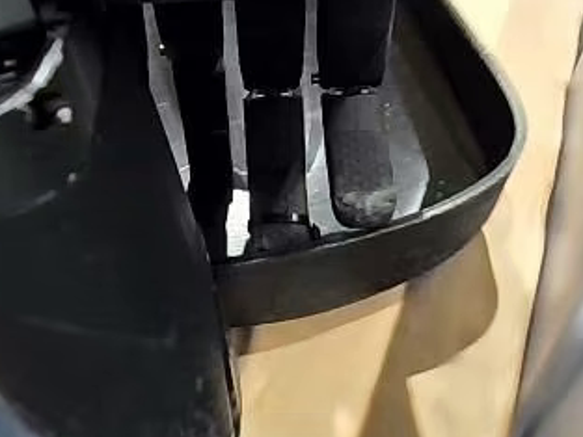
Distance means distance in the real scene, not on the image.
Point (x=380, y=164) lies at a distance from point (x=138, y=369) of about 0.07 m.
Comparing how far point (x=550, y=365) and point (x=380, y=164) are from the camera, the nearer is point (x=380, y=164).
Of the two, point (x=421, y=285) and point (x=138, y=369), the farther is point (x=421, y=285).
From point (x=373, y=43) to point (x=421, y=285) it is 0.06 m.
